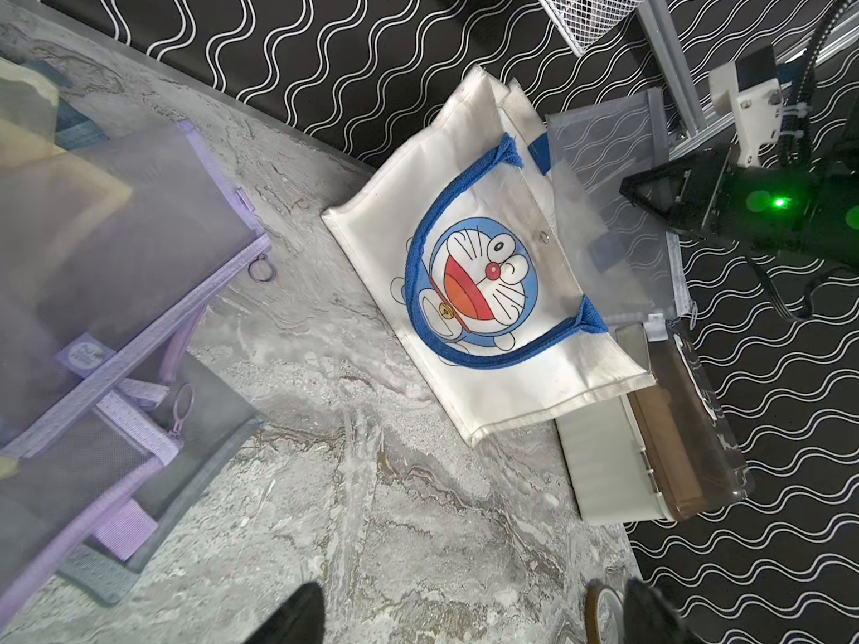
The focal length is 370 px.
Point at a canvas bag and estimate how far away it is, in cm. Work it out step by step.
Location: (446, 231)
Edges: (412, 138), (581, 406)
Apparent span = sqrt((581 - 412)^2 + (406 - 138)^2) = 317 px
Real span ≈ 29.9 cm
Distance = focal length * real span / apparent span = 370 * 29.9 / 317 = 34.9 cm
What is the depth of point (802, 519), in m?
0.538
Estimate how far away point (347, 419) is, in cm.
34.1
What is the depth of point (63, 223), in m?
0.238
